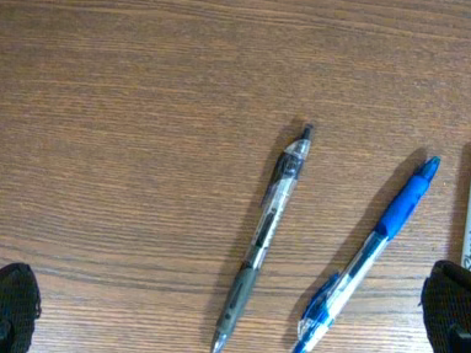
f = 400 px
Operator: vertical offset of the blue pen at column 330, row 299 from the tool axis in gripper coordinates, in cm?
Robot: It's 11.0 cm down.
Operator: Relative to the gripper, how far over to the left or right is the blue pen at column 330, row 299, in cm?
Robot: Probably 5.5 cm right.
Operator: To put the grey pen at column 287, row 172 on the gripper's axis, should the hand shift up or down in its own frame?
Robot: Go down.
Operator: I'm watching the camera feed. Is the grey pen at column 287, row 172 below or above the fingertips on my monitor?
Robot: The grey pen at column 287, row 172 appears above the fingertips in the 2D image.
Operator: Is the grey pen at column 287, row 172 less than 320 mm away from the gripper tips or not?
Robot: yep
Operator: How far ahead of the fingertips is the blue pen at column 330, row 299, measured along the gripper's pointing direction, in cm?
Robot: 9.6 cm ahead.
